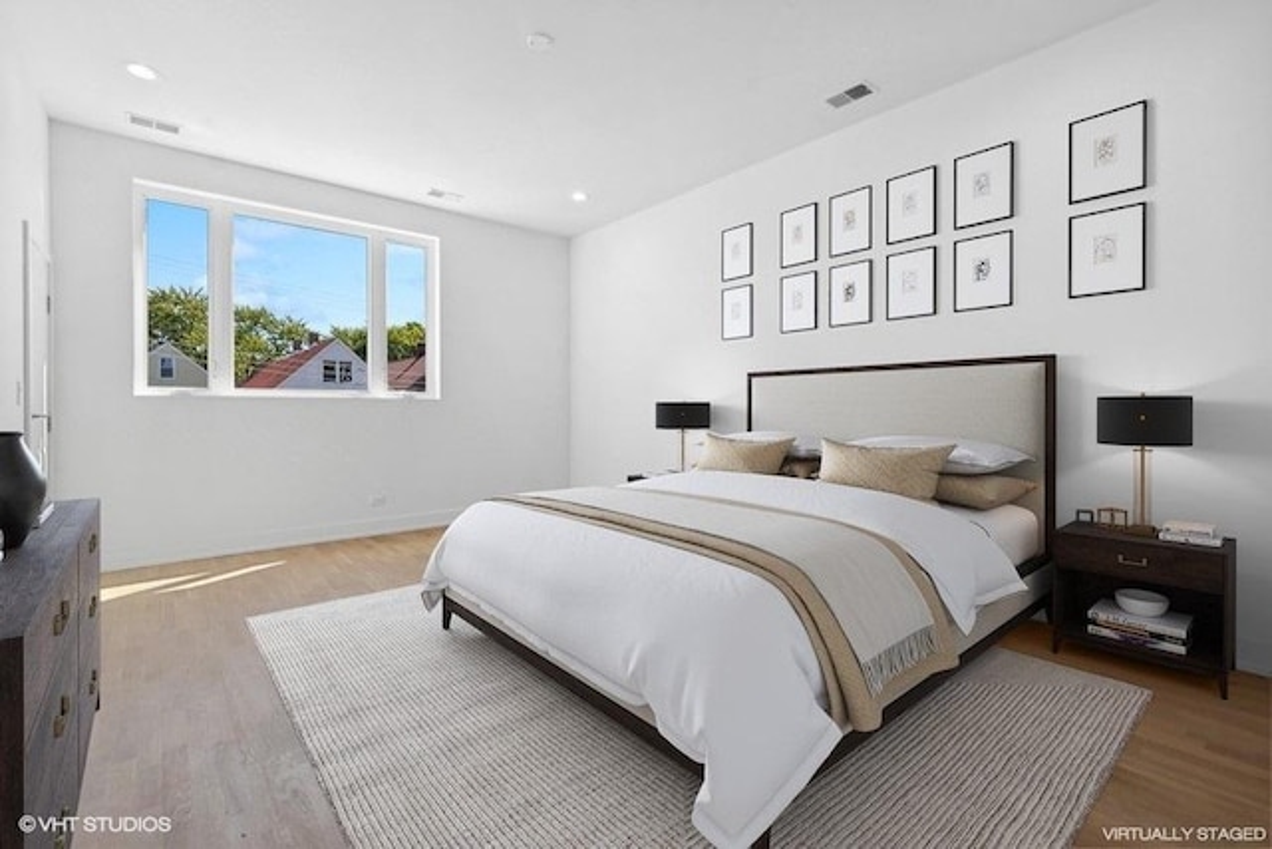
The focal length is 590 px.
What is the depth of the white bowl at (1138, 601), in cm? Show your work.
Opposite edges: (1113, 597), (1169, 608)
True size ≈ 23.7 cm
Apparent size = √((1169 - 1113)² + (608 - 597)²) = 57 px
Distance from the camera = focal length · true size / apparent size = 590 · 23.7 / 57 = 245.3 cm
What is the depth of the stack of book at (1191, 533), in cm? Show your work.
Opposite edges: (1157, 530), (1223, 536)
True size ≈ 26.3 cm
Apparent size = √((1223 - 1157)² + (536 - 530)²) = 66 px
Distance from the camera = focal length · true size / apparent size = 590 · 26.3 / 66 = 235.1 cm
